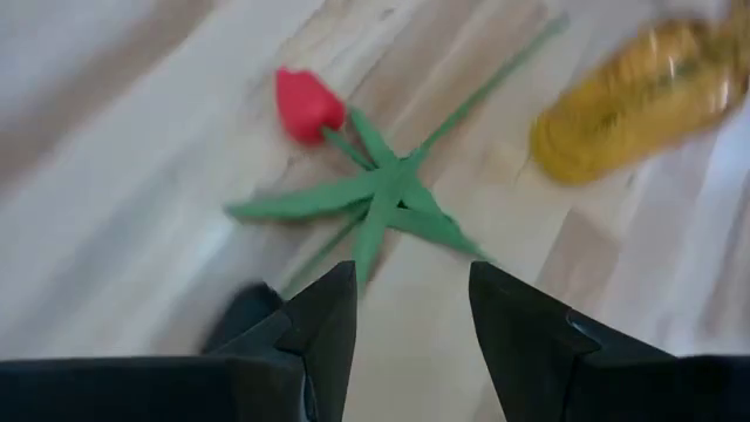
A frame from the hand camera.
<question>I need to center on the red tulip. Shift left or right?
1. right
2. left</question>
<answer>2</answer>
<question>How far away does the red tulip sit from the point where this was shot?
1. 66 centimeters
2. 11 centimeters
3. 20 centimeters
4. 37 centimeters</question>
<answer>3</answer>
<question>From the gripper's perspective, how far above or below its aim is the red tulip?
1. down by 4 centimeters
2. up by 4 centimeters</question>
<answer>2</answer>
